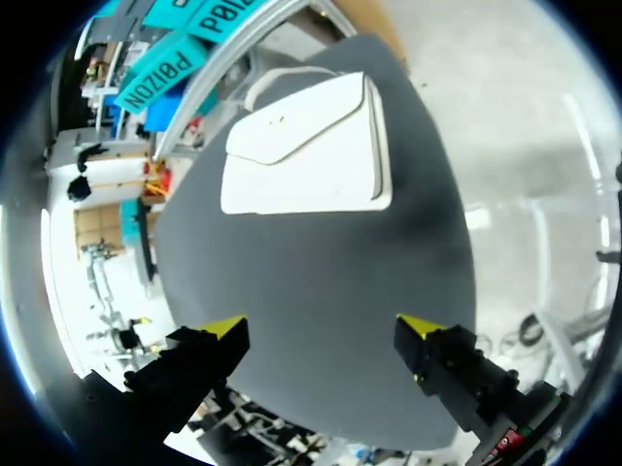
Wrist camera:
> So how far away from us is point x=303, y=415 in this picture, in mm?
Its depth is about 336mm.
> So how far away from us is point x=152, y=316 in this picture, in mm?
Its depth is about 2076mm.
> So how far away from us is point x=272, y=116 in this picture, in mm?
Its depth is about 188mm.
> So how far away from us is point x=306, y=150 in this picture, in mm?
Its depth is about 169mm.
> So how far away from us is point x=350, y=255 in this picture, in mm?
Its depth is about 230mm.
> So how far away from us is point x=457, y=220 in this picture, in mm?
Its depth is about 163mm.
